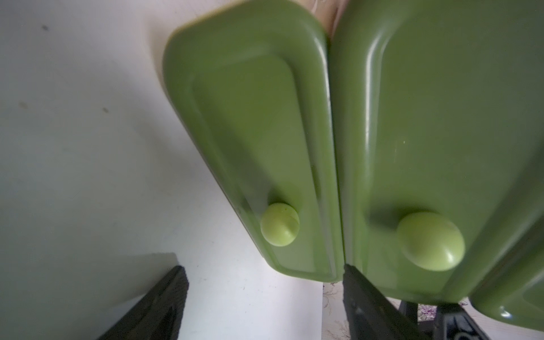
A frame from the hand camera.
Give me the side offset to the round knob at column 431, row 241, measured from the fingertips. A rough figure will do.

Right by 0.07 metres.

Which way, up or down in the wrist camera picture, should the jaws move so they point straight at the round knob at column 431, row 241?

Up.

